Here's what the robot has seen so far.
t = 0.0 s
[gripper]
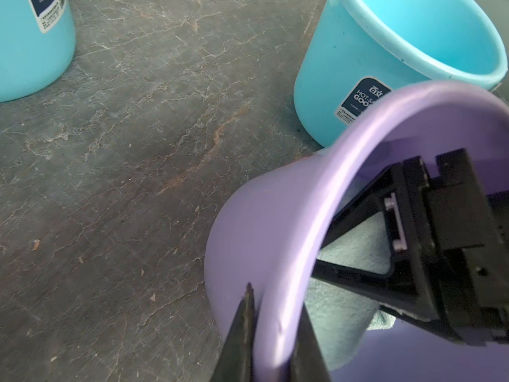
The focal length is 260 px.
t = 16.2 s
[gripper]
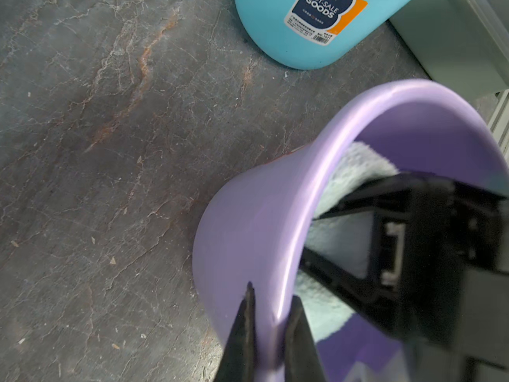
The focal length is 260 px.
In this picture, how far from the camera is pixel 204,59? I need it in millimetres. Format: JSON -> {"answer_mm": 297}
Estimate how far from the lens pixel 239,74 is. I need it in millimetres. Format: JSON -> {"answer_mm": 309}
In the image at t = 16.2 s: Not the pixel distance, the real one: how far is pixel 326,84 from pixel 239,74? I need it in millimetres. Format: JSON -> {"answer_mm": 125}
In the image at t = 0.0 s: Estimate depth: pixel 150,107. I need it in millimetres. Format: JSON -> {"answer_mm": 334}
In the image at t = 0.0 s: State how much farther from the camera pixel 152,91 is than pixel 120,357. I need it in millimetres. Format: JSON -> {"answer_mm": 111}
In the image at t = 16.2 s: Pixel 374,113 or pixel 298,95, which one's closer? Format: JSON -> {"answer": "pixel 374,113"}
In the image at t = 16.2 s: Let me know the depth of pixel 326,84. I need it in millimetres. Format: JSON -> {"answer_mm": 349}
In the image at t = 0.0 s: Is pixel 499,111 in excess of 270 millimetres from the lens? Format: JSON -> {"answer": false}
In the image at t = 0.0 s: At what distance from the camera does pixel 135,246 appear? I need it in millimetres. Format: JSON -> {"answer_mm": 268}
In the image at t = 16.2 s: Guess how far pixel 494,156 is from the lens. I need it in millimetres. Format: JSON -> {"answer_mm": 137}
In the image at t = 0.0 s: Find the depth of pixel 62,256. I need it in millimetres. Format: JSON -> {"answer_mm": 251}
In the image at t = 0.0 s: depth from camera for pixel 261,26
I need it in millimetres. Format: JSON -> {"answer_mm": 458}
